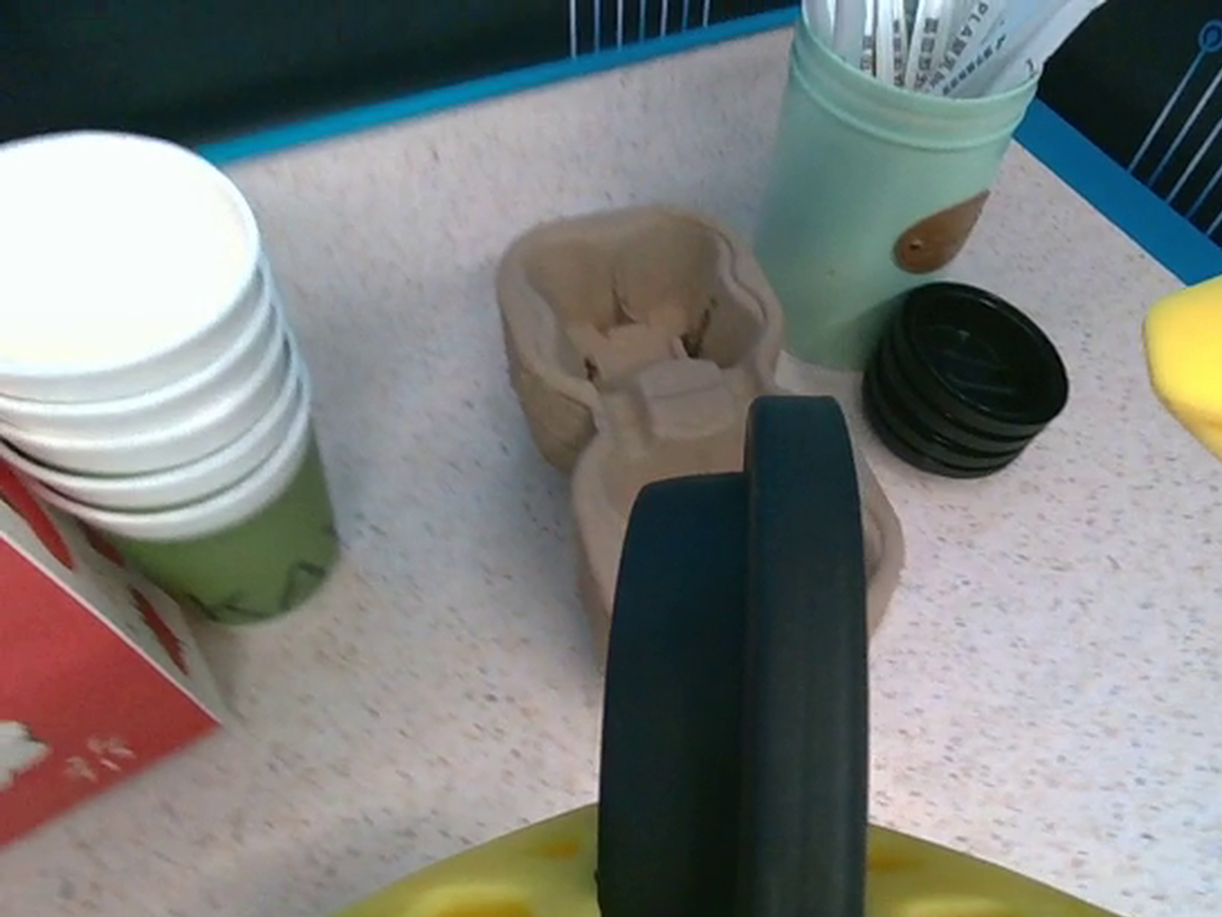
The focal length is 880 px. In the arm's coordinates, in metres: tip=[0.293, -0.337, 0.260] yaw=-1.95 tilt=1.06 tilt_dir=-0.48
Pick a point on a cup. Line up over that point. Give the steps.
Cup: pixel (886, 169)
Where the gripper would land: (730, 859)
Error right in the picture ≈ 0.085 m
Error up in the picture ≈ 0.311 m
Picture right, in the arm's axes = (cos(yaw), sin(yaw)) = (cos(-1.95), sin(-1.95)) = (-0.370, -0.929)
Picture up, in the arm's axes = (-sin(yaw), cos(yaw)) = (0.929, -0.370)
Move = error right × picture right + error up × picture up = 0.085 × (-0.370, -0.929) + 0.311 × (0.929, -0.370) = (0.257, -0.194) m
Goal = tip + move = (0.293, -0.337) + (0.257, -0.194) = (0.550, -0.531) m
Distance to move = √(0.257² + (-0.194)²) = 0.322 m
Lined up before the move (within 0.02 m)? 0.322 ≥ 0.02, so no
